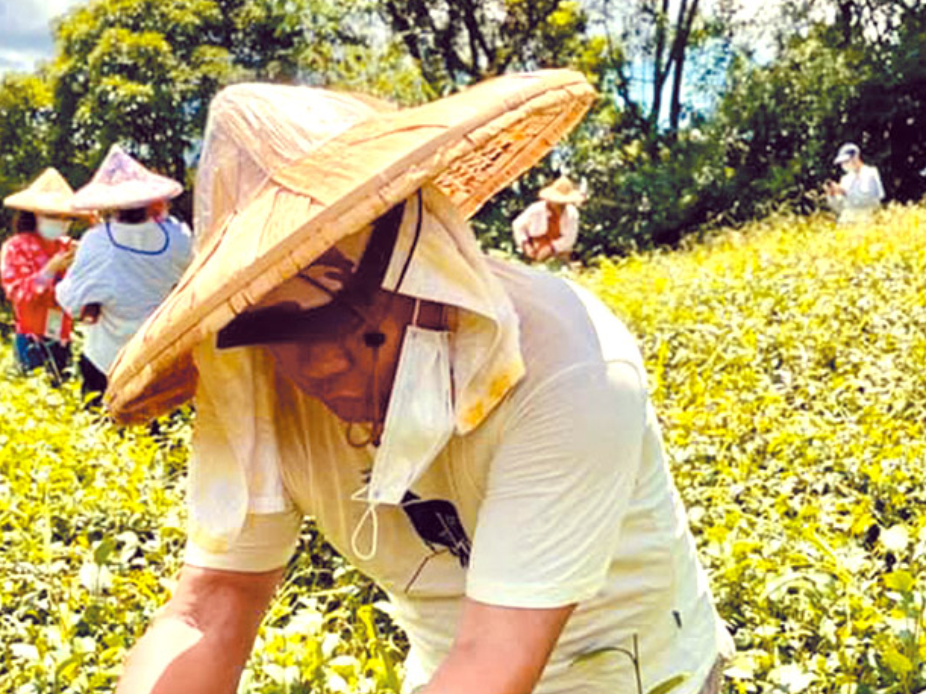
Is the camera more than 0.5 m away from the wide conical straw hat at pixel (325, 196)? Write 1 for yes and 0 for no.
1
